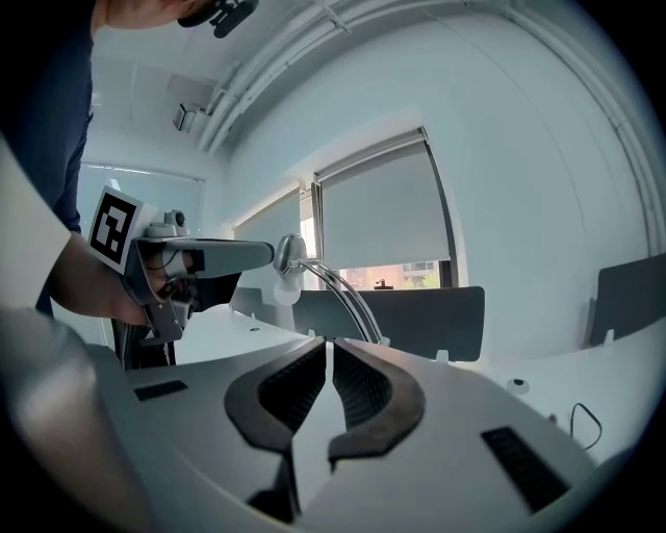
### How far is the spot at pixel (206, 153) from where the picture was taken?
Estimated at 1.471 meters.

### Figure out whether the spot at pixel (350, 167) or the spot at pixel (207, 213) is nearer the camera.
The spot at pixel (350, 167) is nearer.

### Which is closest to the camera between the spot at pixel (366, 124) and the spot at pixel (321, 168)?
Going with the spot at pixel (366, 124).

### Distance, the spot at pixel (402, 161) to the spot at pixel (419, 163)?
It comes to 0.095 meters.

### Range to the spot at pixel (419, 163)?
It's roughly 0.664 meters from the lens.

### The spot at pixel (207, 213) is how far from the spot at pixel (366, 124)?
I'd say 1.938 meters.

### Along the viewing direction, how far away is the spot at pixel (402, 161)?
Its depth is about 0.711 meters.

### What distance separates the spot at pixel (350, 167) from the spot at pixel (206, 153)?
Looks like 2.037 meters.

